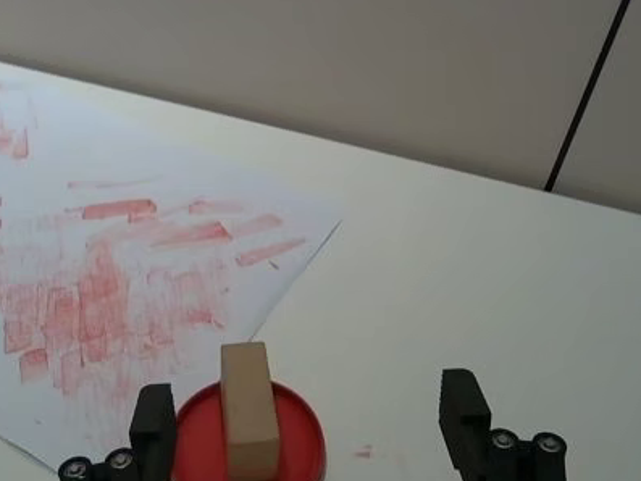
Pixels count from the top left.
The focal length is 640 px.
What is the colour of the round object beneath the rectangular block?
Red
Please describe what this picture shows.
A tan rectangular block rests on a round red object between two black gripper fingers, beside a sheet of white paper covered in reddish marks on a white surface.
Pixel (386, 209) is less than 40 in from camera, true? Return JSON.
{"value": true}
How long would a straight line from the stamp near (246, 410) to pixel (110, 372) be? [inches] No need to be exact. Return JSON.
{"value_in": 4}
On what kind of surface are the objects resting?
A white tabletop
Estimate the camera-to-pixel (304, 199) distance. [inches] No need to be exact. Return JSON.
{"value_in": 15}
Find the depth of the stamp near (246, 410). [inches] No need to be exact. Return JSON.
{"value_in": 9}
